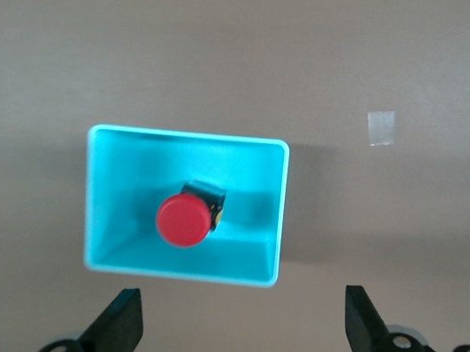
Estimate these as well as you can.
- gap fingertips the blue bin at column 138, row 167: 7.7 inches
- gap fingertips the red button: 3.8 inches
